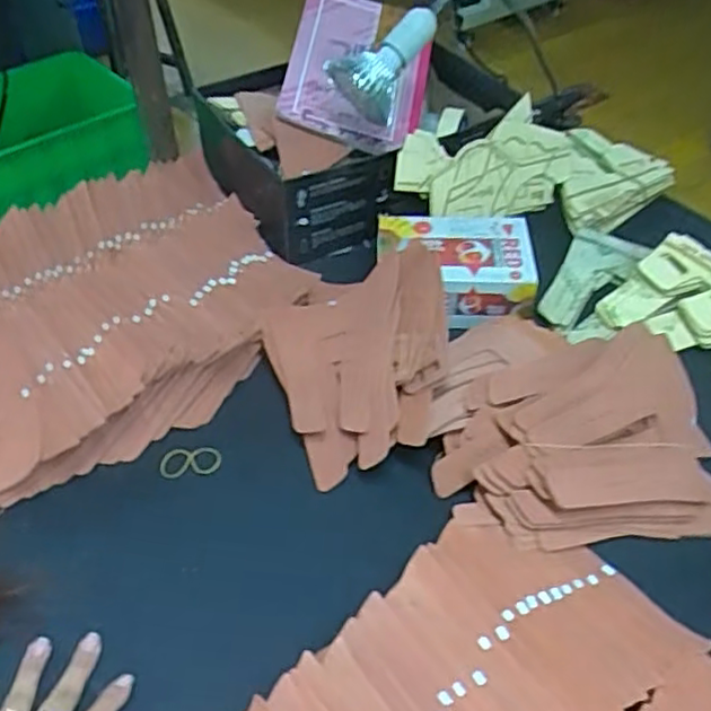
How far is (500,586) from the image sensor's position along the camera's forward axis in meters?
0.538

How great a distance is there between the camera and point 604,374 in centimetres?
60.0

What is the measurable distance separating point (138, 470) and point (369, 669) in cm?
29.0

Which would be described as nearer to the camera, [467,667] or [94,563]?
[467,667]

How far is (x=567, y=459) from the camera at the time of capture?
595mm

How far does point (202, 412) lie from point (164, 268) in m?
0.154

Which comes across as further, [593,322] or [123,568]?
[593,322]

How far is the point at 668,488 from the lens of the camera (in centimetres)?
60.2

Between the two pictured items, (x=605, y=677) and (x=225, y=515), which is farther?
(x=225, y=515)

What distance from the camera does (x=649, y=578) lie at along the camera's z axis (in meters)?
0.588

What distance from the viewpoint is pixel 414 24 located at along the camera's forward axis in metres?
0.789

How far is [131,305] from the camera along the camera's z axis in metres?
0.702

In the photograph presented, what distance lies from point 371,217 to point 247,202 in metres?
0.141

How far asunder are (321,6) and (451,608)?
76.0cm

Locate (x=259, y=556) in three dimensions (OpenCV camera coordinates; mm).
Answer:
(-79, 165, 620)

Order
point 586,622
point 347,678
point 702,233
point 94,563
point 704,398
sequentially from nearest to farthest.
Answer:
point 347,678
point 586,622
point 94,563
point 704,398
point 702,233

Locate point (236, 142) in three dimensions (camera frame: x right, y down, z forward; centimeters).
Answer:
(-13.4, -23.9, 85.2)

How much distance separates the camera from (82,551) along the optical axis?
611 millimetres

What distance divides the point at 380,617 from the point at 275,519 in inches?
6.27

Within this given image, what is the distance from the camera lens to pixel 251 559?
619 millimetres

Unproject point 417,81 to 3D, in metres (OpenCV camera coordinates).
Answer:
(0.073, -0.324, 0.896)

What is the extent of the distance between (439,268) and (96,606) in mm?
431

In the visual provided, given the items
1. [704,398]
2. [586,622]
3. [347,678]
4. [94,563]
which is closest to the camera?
[347,678]
